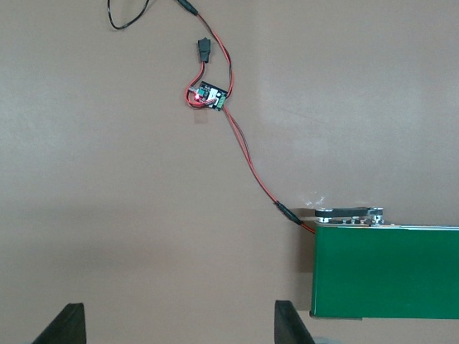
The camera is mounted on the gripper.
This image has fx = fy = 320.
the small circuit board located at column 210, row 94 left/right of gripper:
Right.
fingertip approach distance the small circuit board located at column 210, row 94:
0.395 m.
